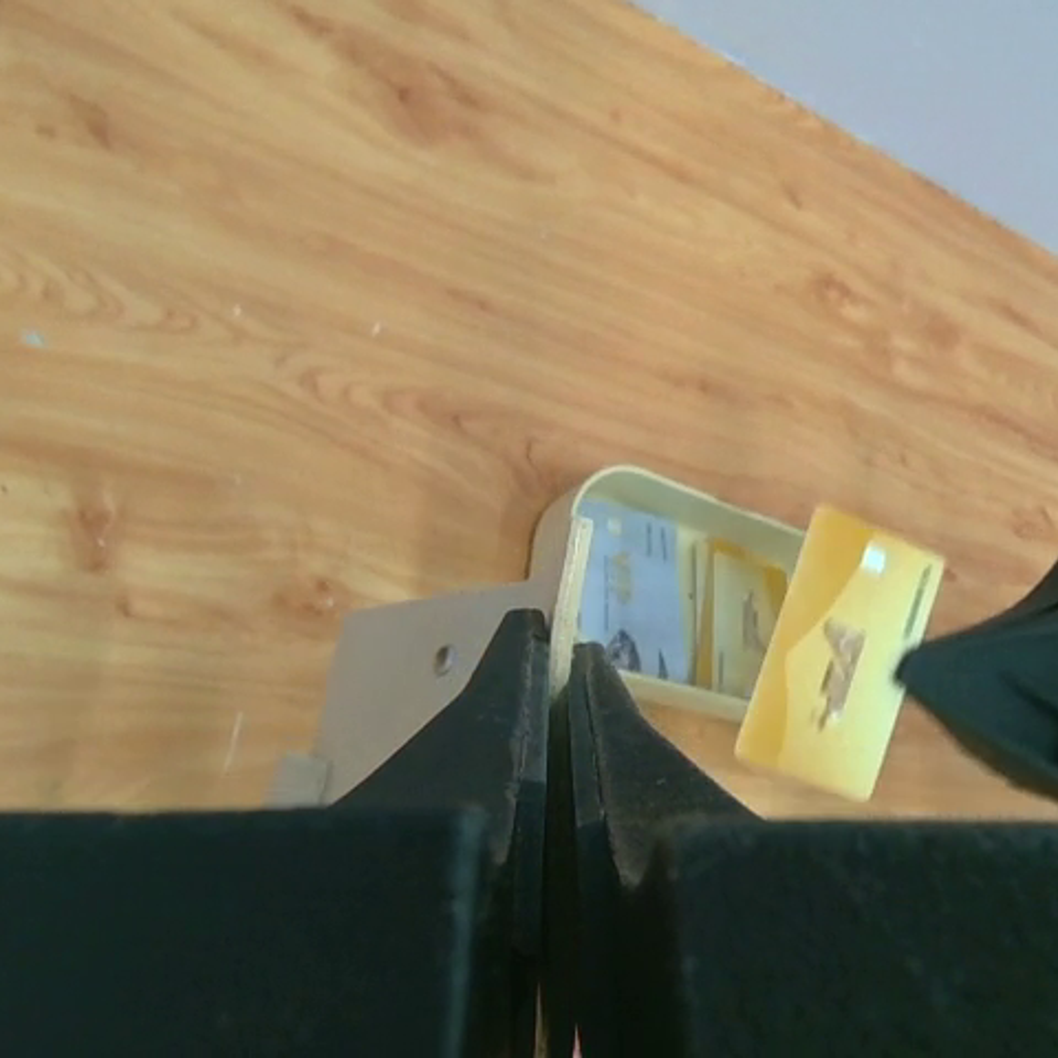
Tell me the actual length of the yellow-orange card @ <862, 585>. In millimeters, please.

~86 millimeters

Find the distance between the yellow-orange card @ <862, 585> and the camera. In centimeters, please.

~31.5 centimeters

